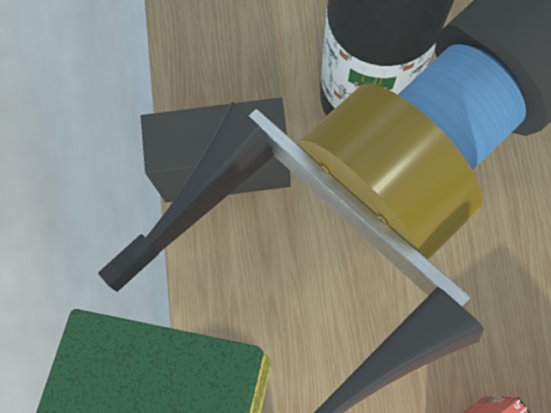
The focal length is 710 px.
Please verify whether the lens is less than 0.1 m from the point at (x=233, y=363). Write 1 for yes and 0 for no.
0

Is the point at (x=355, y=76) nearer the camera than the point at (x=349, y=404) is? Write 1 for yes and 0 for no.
0

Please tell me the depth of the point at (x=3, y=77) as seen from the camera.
around 0.534 m

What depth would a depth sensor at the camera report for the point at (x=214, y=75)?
around 0.694 m

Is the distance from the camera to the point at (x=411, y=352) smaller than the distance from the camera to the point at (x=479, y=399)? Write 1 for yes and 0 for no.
1

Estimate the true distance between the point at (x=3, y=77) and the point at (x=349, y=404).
around 0.387 m

